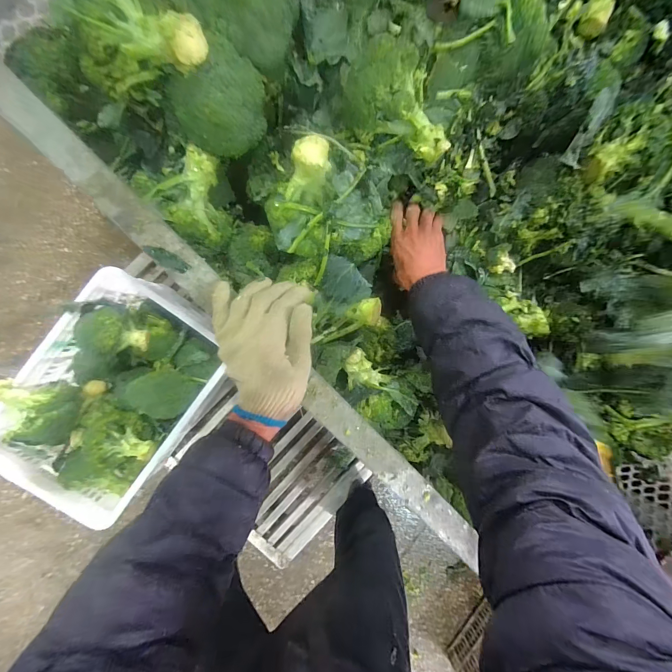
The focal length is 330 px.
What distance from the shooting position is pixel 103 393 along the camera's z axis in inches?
31.36

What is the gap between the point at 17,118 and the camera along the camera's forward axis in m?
0.322

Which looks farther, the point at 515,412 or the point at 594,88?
the point at 594,88

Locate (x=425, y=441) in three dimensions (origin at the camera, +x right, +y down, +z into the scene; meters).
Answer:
(0.148, 0.175, 0.551)

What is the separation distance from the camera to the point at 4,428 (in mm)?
730

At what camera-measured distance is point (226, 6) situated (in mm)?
361

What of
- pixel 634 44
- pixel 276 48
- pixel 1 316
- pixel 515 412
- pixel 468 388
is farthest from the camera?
pixel 1 316

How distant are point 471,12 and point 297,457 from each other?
1.086 metres

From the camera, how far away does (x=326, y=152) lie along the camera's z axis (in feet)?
1.192

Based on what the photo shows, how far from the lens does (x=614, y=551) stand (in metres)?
0.207

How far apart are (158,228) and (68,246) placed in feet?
3.305

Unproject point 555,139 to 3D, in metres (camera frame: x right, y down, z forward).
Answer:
(0.312, -0.279, 0.473)

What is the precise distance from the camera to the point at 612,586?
189 mm

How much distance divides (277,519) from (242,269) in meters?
0.897

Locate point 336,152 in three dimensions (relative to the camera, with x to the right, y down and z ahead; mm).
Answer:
(0, -241, 437)

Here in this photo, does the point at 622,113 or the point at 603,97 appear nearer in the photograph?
the point at 603,97

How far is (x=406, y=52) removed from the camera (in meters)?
0.391

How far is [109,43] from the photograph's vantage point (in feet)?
1.143

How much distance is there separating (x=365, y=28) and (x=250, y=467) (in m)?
0.582

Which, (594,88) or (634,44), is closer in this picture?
(594,88)

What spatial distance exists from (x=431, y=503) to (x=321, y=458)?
0.731 meters

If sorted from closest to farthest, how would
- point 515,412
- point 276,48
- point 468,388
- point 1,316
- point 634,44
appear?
point 515,412
point 468,388
point 276,48
point 634,44
point 1,316

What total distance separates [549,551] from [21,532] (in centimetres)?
157.4
